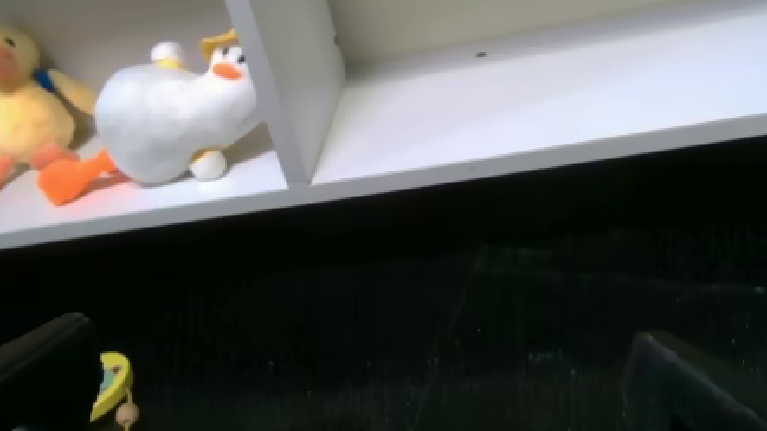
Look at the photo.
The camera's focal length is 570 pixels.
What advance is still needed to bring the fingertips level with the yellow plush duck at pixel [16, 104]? About 318 mm.
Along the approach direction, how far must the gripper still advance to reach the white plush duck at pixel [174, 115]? Around 237 mm forward.
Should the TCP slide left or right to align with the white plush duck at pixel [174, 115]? My answer: left.
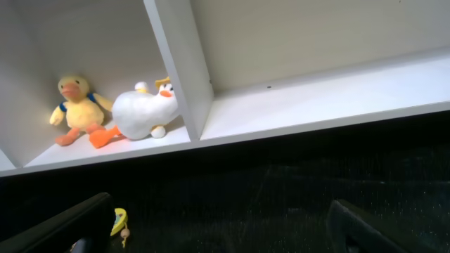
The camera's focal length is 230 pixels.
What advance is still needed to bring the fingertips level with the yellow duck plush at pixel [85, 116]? About 314 mm.
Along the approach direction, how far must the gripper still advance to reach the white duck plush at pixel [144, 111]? Around 237 mm forward.
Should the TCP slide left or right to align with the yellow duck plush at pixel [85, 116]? My answer: left.
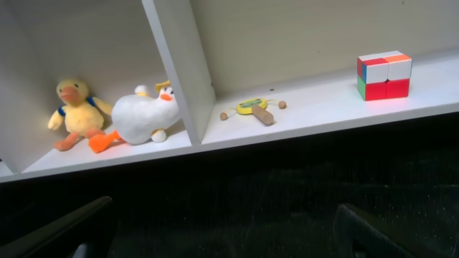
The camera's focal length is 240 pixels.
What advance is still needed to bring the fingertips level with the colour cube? About 230 mm.
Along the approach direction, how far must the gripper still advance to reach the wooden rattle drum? Around 276 mm forward.
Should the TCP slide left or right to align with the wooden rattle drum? My answer: right.
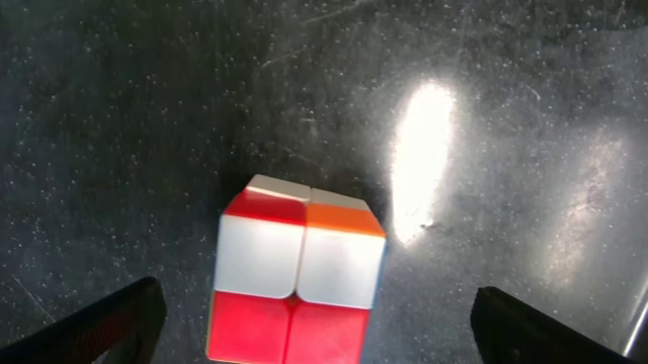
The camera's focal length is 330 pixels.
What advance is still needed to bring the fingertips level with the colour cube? About 12 mm.
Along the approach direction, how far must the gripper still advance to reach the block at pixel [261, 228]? Around 13 mm forward.
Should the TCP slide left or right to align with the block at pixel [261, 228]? My answer: left.
